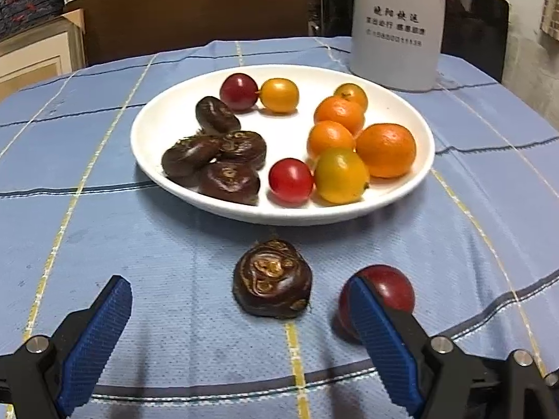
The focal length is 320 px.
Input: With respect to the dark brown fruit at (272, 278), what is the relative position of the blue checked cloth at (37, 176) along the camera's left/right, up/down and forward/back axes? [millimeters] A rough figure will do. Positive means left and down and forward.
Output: (219, -61, 117)
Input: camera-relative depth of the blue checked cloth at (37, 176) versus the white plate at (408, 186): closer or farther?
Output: farther
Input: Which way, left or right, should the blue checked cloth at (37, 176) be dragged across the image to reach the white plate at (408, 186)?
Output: right
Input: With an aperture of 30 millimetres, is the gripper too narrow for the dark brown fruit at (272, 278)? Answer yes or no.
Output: yes
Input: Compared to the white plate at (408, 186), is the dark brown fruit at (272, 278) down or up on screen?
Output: down
